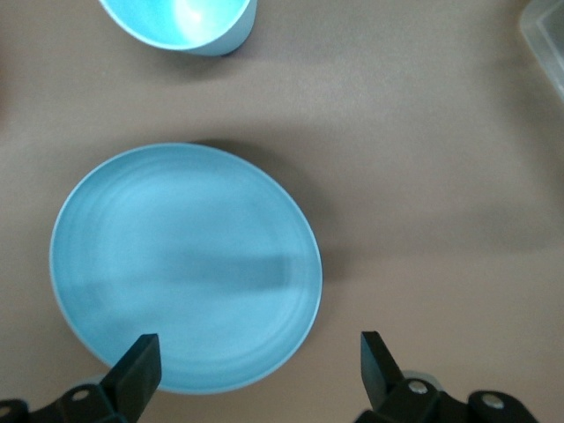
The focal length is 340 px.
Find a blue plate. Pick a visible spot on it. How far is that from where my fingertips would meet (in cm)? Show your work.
Where the fingertips would meet: pixel (261, 337), depth ≈ 16.4 cm
Blue plate: pixel (179, 242), depth ≈ 26.5 cm
Forward = object depth − fingertip depth = 26.5 − 16.4 = 10.1 cm
Right of the fingertips ≈ -7.1 cm
Down from the fingertips ≈ -3.7 cm
Distance = √(forward² + right² + down²) = √(10.1² + (-7.1)² + (-3.7)²) = 12.9 cm
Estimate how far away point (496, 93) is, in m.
0.233
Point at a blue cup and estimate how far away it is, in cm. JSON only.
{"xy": [195, 26], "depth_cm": 22.5}
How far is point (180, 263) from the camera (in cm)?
26.9
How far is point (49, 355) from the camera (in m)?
0.293
